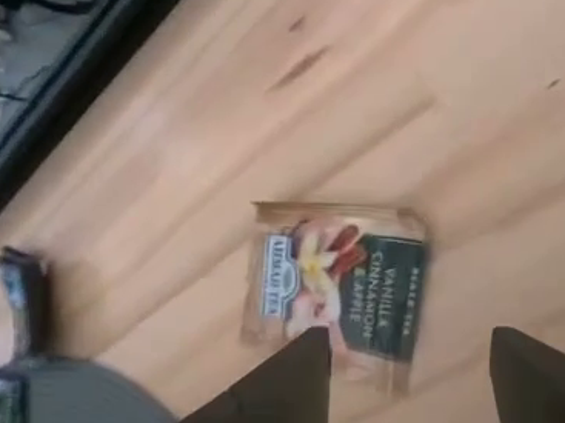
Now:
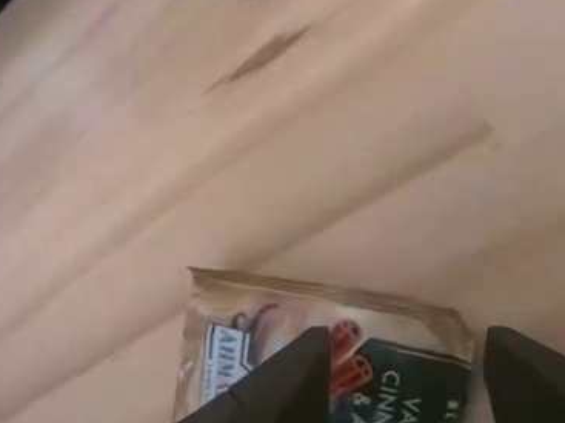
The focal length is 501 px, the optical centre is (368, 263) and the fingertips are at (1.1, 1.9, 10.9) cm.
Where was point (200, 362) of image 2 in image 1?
[262, 260]
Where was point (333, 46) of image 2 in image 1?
[341, 59]
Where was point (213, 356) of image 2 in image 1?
[269, 255]
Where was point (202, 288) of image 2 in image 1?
[262, 216]
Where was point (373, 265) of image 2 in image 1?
[368, 190]
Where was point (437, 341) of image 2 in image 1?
[404, 231]
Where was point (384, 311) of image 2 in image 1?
[372, 215]
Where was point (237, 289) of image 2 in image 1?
[284, 214]
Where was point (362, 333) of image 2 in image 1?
[359, 230]
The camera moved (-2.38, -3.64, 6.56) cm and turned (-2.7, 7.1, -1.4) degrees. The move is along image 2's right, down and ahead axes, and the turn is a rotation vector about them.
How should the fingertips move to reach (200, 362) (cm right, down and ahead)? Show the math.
In image 1: (262, 260)
Lens distortion: small
Corrected for the turn = (262, 260) rotated by (2.7, -7.1, 1.4) degrees = (195, 232)
Disparity in y = 232 - 362 = -130 px
Pixels from centre = 232 - 263 = -31 px
Depth = (focal length * move down - pixels from centre * move ahead) / disparity = (501 * (-3.64) - (-31) * 6.56) / (-130) = (-1823.64 - (-203.36)) / (-130) = -1620.28 / (-130) = 12.5 cm
Right of the camera = (x - centre x) * depth / focal length = (200 - 368) * 12.5 / 501 = -4.2 cm
Down from the camera = (y - centre y) * depth / focal length = (362 - 263) * 12.5 / 501 = 2.5 cm
From the fingertips = (right, down, depth) - fingertips = (-4.2, 2.5, 12.5) - (1.1, 1.9, 10.9) = (-5.3, 0.6, 1.6) cm
Between the fingers? no
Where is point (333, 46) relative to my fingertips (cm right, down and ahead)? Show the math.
In image 1: (341, 59)
Lens distortion: small
Corrected for the turn = (341, 59) rotated by (2.7, -7.1, 1.4) degrees = (282, 26)
Disparity in x = 282 - 333 = -51 px
Pixels from centre = 282 - 368 = -86 px
Depth = (focal length * move right - pixels from centre * move ahead) / disparity = (501 * (-2.38) - (-86) * 6.56) / (-51) = (-1192.38 - (-564.16)) / (-51) = -628.22 / (-51) = 12.3 cm
Right of the camera = (x - centre x) * depth / focal length = (333 - 368) * 12.3 / 501 = -0.9 cm
Down from the camera = (y - centre y) * depth / focal length = (46 - 263) * 12.3 / 501 = -5.3 cm
From the fingertips = (right, down, depth) - fingertips = (-0.9, -5.3, 12.3) - (1.1, 1.9, 10.9) = (-2.0, -7.2, 1.4) cm
Between the fingers? no
